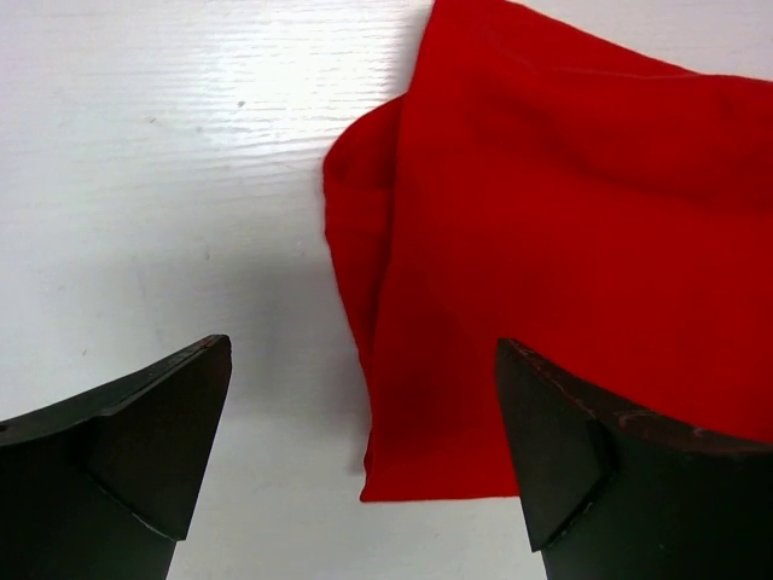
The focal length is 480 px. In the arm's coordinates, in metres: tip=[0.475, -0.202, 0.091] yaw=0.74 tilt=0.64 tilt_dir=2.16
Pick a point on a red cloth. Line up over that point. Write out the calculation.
Red cloth: at (562, 190)
Going straight down, the gripper lands at: (349, 294)
Gap right in the image ≈ 0.091 m
Gap up in the image ≈ 0.046 m
Image right, in the arm's axes = (cos(yaw), sin(yaw)) = (cos(0.74), sin(0.74)) = (0.738, 0.674)
Image up, in the arm's axes = (-sin(yaw), cos(yaw)) = (-0.674, 0.738)
Move = gap right × image right + gap up × image up = 0.091 × (0.738, 0.674) + 0.046 × (-0.674, 0.738) = (0.036, 0.095) m
New position = tip + move = (0.475, -0.202) + (0.036, 0.095) = (0.511, -0.107) m
Distance to move = √(0.036² + 0.095²) = 0.102 m
Lined up already (within 0.02 m)? 0.102 ≥ 0.02, so no
